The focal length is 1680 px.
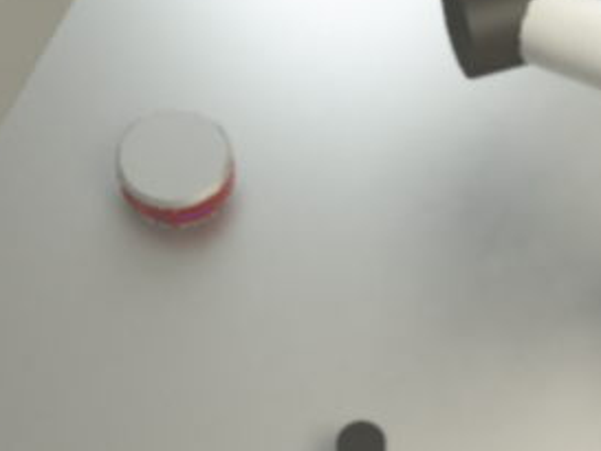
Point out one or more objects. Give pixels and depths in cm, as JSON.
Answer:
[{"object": "can", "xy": [175, 166], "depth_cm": 124.1}]

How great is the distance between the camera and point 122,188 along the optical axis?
4.107 feet

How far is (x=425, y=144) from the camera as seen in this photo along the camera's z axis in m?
1.28

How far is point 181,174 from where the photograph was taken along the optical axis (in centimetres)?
123.7

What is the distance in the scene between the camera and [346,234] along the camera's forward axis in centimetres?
124.8

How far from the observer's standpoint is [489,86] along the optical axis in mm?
1306

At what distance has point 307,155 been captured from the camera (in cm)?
128.2

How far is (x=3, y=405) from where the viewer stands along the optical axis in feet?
3.92
